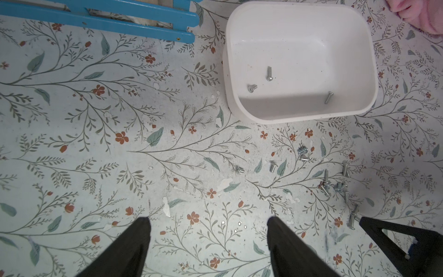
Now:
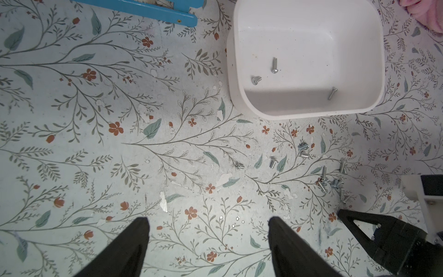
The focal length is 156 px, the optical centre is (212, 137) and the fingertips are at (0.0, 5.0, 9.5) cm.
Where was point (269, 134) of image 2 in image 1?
[267, 139]
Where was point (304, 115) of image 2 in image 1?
[299, 118]
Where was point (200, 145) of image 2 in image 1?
[200, 151]
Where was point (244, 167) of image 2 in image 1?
[244, 172]
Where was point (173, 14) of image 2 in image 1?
[172, 33]
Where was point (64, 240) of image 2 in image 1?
[73, 244]
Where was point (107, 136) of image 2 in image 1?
[114, 145]
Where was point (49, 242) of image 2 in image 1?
[59, 246]
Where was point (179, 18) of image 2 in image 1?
[178, 37]
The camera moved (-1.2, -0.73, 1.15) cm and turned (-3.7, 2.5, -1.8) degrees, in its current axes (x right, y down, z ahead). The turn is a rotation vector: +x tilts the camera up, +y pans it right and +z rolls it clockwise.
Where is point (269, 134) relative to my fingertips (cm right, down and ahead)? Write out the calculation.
Same point in image 1: (267, 139)
Lens distortion: small
Corrected for the turn = (267, 139) rotated by (3.7, -2.5, 1.8) degrees = (260, 131)
Shift in x = 260 - 269 = -9 px, too small to triangulate
Depth ≈ 27.1 cm
Right of the camera = (x - centre x) × depth / focal length = (269 - 212) × 27.1 / 156 = 9.9 cm
Down from the camera = (y - centre y) × depth / focal length = (134 - 137) × 27.1 / 156 = -0.5 cm
Offset = (right, down, depth) - fingertips = (9.9, -0.5, 27.1) - (0.0, 5.0, 9.5) = (9.9, -5.5, 17.6) cm
Would closing now pinch that exact spot? no
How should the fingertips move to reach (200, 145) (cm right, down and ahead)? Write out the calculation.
Same point in image 1: (200, 151)
Lens distortion: small
Corrected for the turn = (200, 151) rotated by (3.7, -2.5, 1.8) degrees = (193, 140)
Shift in x = 193 - 200 = -7 px, too small to triangulate
Depth ≈ 24.8 cm
Right of the camera = (x - centre x) × depth / focal length = (200 - 212) × 24.8 / 156 = -1.9 cm
Down from the camera = (y - centre y) × depth / focal length = (145 - 137) × 24.8 / 156 = 1.3 cm
Offset = (right, down, depth) - fingertips = (-1.9, 1.3, 24.8) - (0.0, 5.0, 9.5) = (-1.9, -3.7, 15.3) cm
Would closing now pinch that exact spot? no
